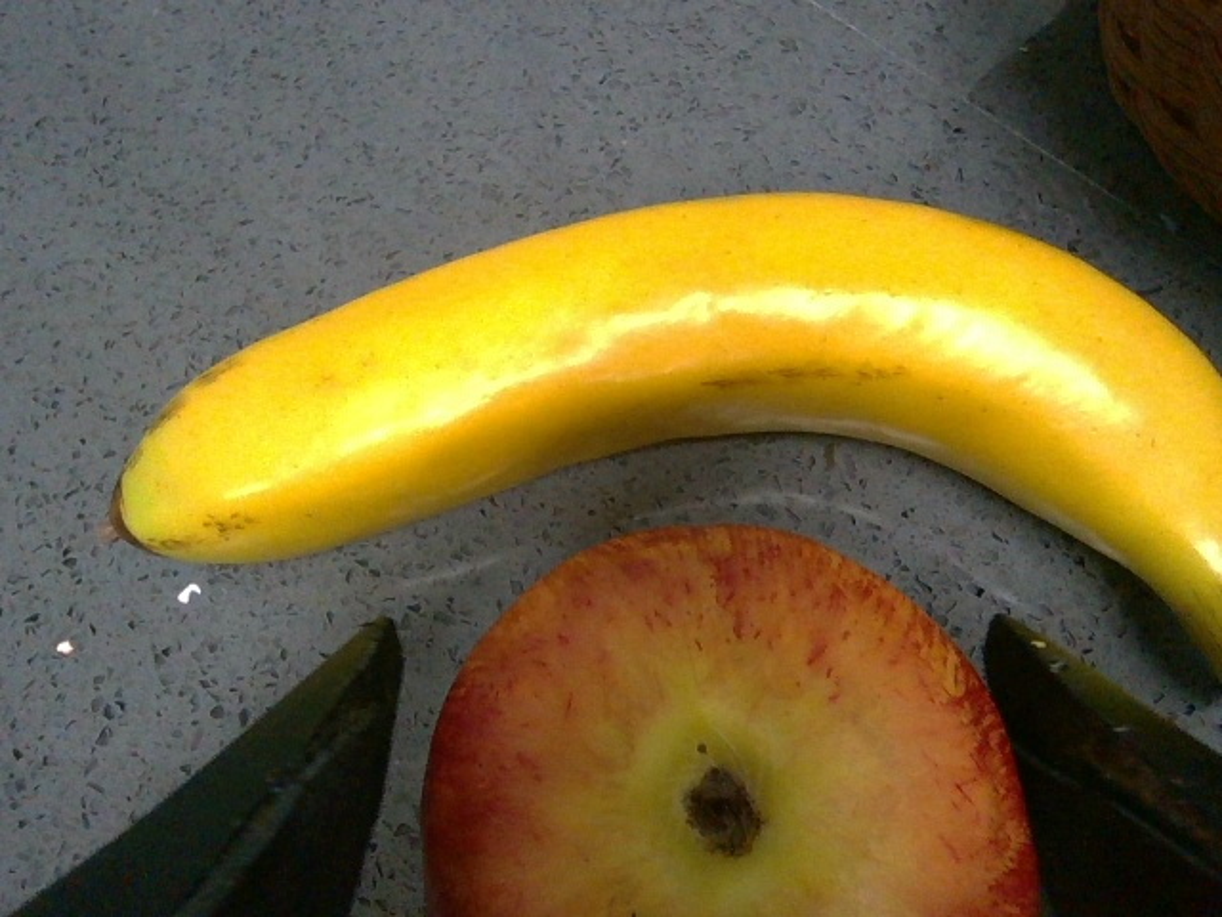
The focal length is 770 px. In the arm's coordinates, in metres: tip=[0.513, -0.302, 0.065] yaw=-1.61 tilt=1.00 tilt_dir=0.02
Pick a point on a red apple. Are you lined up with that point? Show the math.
Red apple: at (726, 747)
Spot straight below the gripper: (677, 630)
Error right in the image ≈ 0.004 m
Error up in the image ≈ -0.018 m
Image right, in the arm's axes = (cos(yaw), sin(yaw)) = (cos(-1.61), sin(-1.61)) = (-0.039, -0.999)
Image up, in the arm's axes = (-sin(yaw), cos(yaw)) = (0.999, -0.039)
Move = error right × image right + error up × image up = 0.004 × (-0.039, -0.999) + (-0.018) × (0.999, -0.039) = (-0.018, -0.003) m
Goal = tip + move = (0.513, -0.302) + (-0.018, -0.003) = (0.495, -0.305) m
Distance to move = √((-0.018)² + (-0.003)²) = 0.018 m
Lined up (within 0.02 m)? 0.018 < 0.02, so yes
